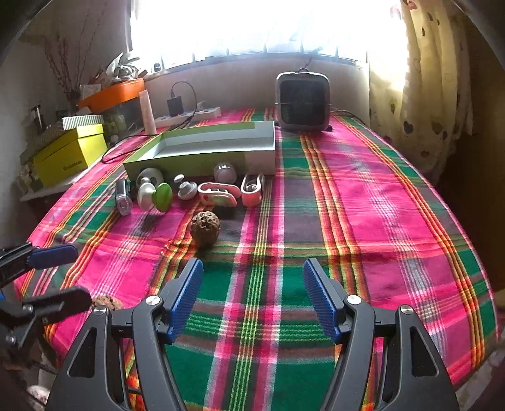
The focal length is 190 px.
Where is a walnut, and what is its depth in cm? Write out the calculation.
Position in the image: (204, 226)
Edges: (203, 211), (207, 246)
Span in pixels = sqrt((207 - 203)^2 + (246 - 211)^2) = 35 px
True span: about 3.1 cm
Distance from the camera = focal length * true span / span in pixels = 190 * 3.1 / 35 = 16.8 cm
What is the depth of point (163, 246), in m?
0.172
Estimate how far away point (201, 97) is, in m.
0.643
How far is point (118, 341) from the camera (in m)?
0.055
